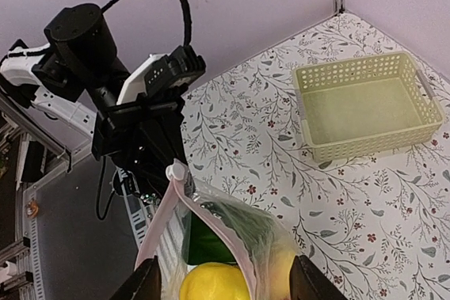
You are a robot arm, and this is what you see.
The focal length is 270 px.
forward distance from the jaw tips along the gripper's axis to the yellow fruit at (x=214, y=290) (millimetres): 63
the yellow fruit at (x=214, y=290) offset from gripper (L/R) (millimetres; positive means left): +7
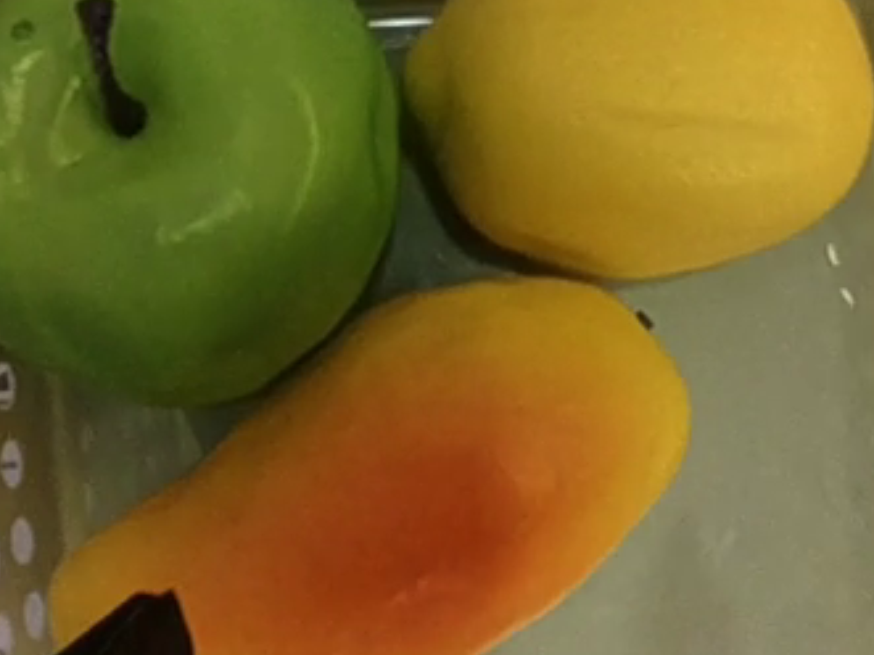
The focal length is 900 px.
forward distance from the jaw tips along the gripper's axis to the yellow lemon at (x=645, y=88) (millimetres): 68
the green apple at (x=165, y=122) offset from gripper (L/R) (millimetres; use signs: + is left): +52
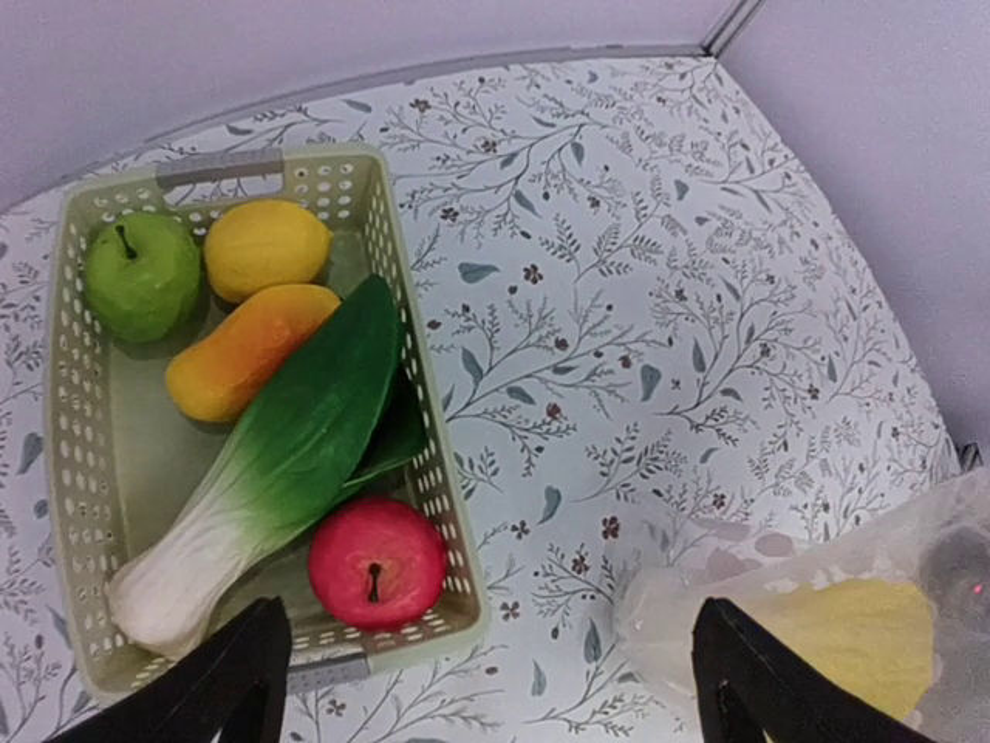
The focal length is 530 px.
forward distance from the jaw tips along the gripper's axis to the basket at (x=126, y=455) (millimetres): 161
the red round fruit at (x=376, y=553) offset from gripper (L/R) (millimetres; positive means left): +57
